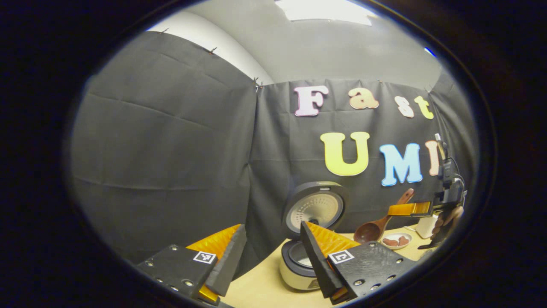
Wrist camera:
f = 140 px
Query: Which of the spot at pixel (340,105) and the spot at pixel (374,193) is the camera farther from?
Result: the spot at pixel (340,105)
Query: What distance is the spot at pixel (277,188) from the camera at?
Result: 88.2 cm
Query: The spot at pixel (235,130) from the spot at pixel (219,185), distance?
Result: 43.8 cm
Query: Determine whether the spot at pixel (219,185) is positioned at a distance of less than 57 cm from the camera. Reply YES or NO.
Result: NO
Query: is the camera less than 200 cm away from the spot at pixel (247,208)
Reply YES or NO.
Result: YES
